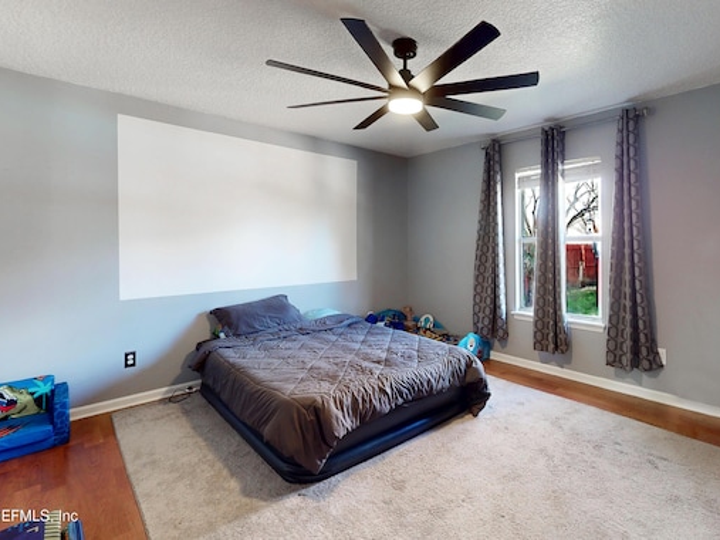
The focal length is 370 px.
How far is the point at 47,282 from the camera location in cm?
304

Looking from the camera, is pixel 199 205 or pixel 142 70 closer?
pixel 142 70

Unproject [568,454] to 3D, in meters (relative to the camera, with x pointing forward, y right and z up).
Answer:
(2.28, 1.36, -1.19)

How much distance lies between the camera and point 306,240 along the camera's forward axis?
4334 mm

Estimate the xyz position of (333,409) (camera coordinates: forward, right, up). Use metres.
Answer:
(2.10, -0.14, -0.78)

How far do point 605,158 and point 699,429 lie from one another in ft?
7.79

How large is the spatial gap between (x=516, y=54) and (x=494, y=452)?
262 cm

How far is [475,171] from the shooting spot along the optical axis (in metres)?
4.41

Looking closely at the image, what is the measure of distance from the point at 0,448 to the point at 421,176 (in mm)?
4663

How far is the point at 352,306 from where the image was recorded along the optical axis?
476 centimetres

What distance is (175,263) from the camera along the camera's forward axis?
11.6 feet

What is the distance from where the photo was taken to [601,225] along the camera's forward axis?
132 inches

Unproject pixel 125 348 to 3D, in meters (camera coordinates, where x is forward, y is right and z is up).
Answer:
(3.34, -1.95, -0.67)

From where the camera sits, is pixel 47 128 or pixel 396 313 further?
pixel 396 313

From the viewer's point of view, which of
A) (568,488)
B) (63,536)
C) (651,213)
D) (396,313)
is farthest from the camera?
(396,313)

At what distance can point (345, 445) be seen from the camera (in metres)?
2.27

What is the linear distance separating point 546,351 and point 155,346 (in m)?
3.76

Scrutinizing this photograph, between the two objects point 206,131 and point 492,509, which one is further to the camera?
point 206,131

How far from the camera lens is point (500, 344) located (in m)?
4.23

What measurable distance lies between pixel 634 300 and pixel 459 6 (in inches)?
108

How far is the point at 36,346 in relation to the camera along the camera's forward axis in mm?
3009

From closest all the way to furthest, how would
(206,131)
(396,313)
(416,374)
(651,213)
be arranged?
(416,374), (651,213), (206,131), (396,313)

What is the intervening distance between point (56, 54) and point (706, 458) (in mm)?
4968
